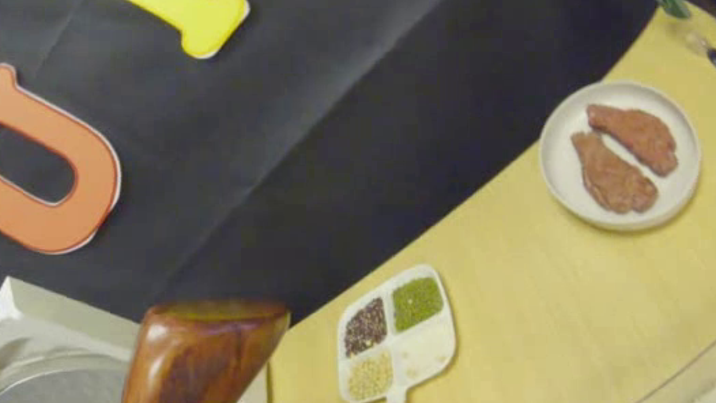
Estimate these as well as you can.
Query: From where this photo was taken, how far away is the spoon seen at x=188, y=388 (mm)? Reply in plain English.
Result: It's roughly 74 mm from the lens.
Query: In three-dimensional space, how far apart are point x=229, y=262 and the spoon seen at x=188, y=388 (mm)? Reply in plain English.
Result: Roughly 582 mm in a straight line.
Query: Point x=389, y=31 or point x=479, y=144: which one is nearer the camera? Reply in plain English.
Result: Going with point x=389, y=31.
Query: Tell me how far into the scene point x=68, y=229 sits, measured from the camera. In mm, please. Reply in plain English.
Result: Depth: 542 mm.
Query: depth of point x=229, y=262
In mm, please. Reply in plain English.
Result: Close to 629 mm.
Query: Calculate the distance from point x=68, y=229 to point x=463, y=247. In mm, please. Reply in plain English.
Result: Looks like 565 mm.
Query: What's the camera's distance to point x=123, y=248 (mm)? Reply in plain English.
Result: Roughly 572 mm.
